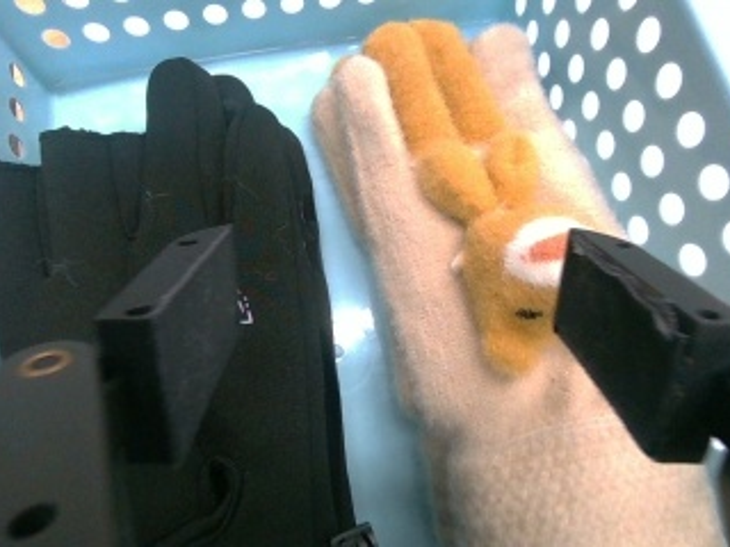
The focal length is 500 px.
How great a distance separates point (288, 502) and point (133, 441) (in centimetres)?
7.5

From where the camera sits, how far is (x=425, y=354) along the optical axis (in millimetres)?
137

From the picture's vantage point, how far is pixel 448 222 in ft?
0.477

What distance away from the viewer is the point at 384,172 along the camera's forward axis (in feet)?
0.515

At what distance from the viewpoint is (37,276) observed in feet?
0.472

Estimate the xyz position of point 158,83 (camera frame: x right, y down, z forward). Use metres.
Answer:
(-0.071, -0.066, 0.171)

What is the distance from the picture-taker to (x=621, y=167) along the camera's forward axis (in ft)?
0.500

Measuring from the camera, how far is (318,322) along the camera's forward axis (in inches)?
6.27

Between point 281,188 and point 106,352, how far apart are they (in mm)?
100

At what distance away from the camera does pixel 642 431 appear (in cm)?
7.7

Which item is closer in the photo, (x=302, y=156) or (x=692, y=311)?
(x=692, y=311)

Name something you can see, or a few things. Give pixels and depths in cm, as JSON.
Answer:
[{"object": "orange plush animal", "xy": [461, 160], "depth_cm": 14.7}, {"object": "cream knitted glove", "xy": [432, 343], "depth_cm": 13.7}, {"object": "black glove", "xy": [226, 206], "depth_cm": 15.4}]

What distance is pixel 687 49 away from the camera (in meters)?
0.124

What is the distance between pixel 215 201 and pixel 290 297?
38 mm

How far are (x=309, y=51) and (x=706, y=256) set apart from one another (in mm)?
163

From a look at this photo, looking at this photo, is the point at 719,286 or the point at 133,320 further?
the point at 719,286

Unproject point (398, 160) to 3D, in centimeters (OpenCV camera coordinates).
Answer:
(1.0, -3.6, 15.7)

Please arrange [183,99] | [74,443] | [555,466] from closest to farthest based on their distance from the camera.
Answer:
[74,443], [555,466], [183,99]
